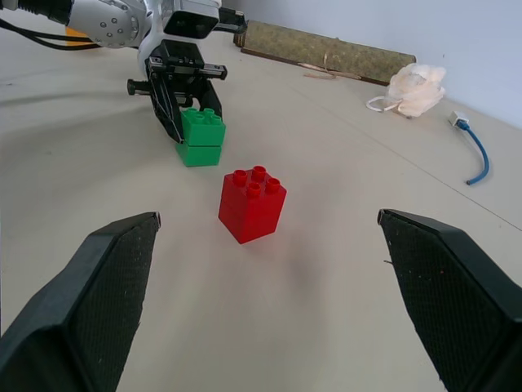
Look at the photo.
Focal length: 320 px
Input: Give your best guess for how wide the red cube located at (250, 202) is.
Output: 4.2 cm.
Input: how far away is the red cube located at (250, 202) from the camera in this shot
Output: 19.8 cm.
